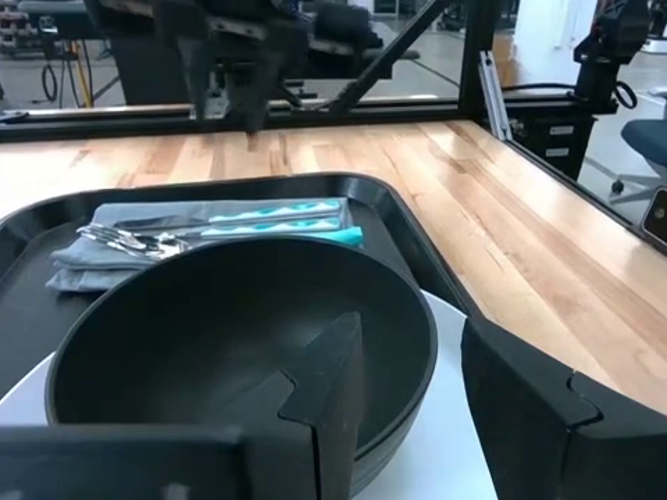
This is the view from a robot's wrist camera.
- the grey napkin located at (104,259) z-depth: 361 millimetres
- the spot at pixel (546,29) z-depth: 3329 millimetres
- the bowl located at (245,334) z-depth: 269 millimetres
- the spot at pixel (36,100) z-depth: 3684 millimetres
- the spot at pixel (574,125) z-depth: 743 millimetres
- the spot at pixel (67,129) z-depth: 664 millimetres
